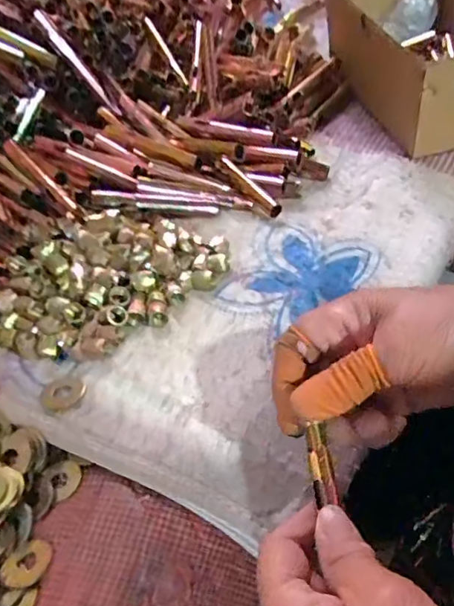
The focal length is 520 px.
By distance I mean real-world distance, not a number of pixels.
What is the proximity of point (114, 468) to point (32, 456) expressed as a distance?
0.046m

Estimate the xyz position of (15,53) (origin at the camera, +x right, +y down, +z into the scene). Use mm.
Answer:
(-149, -179, 496)

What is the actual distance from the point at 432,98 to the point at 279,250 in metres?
0.180

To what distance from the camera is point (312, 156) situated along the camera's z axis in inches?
18.73

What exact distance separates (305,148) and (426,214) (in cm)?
12.5

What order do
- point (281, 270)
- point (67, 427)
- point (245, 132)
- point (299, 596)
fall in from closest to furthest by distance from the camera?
point (299, 596) < point (67, 427) < point (281, 270) < point (245, 132)

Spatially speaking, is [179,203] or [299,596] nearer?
[299,596]

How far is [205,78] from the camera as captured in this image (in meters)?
0.509

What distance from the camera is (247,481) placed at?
0.268 m

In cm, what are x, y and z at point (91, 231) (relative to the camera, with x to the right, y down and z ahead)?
(-8.3, -4.0, 39.3)

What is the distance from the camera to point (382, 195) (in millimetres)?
419

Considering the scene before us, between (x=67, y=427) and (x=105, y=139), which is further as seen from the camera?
(x=105, y=139)

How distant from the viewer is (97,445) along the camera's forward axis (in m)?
0.292

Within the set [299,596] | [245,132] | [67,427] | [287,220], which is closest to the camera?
[299,596]

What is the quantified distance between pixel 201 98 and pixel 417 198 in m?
0.207

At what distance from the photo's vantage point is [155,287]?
360 mm

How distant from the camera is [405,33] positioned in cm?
54.7

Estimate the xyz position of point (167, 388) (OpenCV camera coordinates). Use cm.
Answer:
(-3.1, 5.3, 31.1)

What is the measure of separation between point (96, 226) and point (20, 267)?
0.182 feet

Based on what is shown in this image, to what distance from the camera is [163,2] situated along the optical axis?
0.597 meters

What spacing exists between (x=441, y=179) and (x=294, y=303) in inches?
7.55

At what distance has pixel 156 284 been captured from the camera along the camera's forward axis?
14.27 inches
